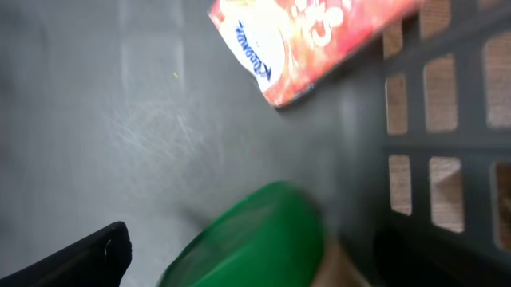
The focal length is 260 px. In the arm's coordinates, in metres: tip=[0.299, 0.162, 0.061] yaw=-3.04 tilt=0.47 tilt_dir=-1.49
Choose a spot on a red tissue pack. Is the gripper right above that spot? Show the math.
Red tissue pack: pixel (290, 37)
Spot straight below the gripper: (253, 208)
Gap right in the image ≈ 0.014 m
Gap up in the image ≈ 0.078 m
Image right, in the arm's axes = (cos(yaw), sin(yaw)) = (cos(-3.04), sin(-3.04)) = (-0.995, -0.101)
Image up, in the arm's axes = (-sin(yaw), cos(yaw)) = (0.101, -0.995)
Move = gap right · image right + gap up · image up = 0.014 · (-0.995, -0.101) + 0.078 · (0.101, -0.995) = (-0.006, -0.079) m
New position = tip + move = (0.299, 0.162) + (-0.006, -0.079) = (0.293, 0.083) m
Distance to move = √((-0.006)² + (-0.079)²) = 0.079 m
Lined up (within 0.02 m)? 0.079 ≥ 0.02, so no
